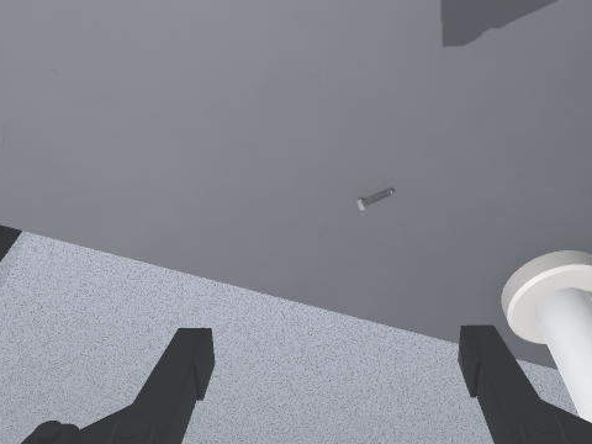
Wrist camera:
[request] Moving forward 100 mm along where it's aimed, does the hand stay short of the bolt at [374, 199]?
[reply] Yes.
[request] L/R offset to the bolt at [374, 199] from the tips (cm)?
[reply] Probably 2.8 cm right.
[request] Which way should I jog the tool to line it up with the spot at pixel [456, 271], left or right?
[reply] Right, judging by the image.
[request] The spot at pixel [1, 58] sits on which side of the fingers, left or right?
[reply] For the spot at pixel [1, 58], it's left.
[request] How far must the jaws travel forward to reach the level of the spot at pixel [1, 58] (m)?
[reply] Still 0.224 m.
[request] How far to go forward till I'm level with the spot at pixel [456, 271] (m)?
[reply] I'd say 0.279 m.
